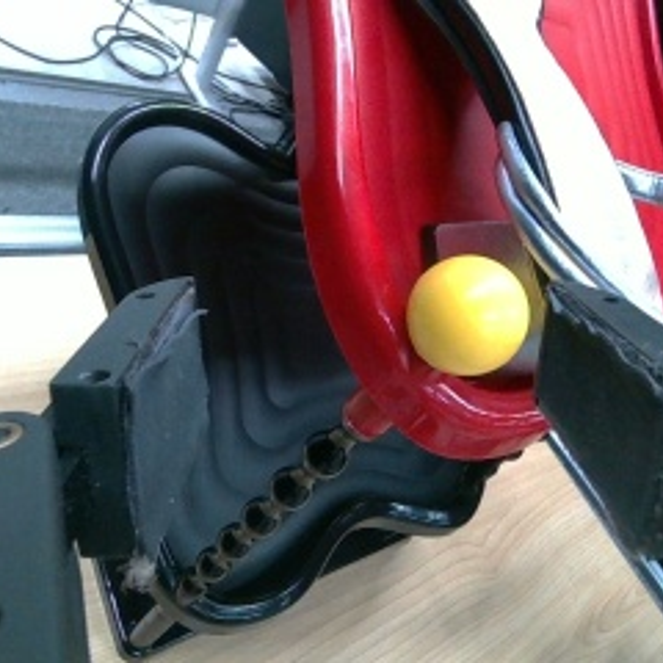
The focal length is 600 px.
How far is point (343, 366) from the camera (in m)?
0.428
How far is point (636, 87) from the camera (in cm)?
32.7
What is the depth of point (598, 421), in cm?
9.0
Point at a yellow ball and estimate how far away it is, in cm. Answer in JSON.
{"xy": [465, 302], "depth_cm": 14.8}
